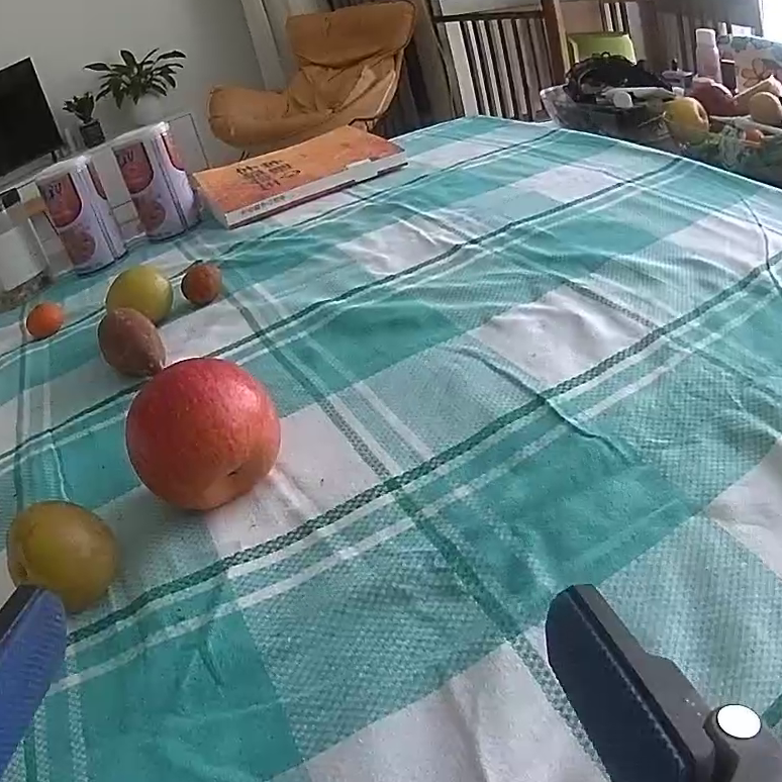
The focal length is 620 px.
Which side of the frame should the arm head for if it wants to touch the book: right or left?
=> left
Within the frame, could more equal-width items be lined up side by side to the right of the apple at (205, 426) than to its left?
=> yes
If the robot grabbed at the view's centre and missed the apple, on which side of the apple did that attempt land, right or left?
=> right
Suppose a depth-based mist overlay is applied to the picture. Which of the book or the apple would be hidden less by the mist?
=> the apple
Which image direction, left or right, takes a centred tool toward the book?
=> left
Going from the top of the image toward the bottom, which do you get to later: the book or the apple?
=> the apple
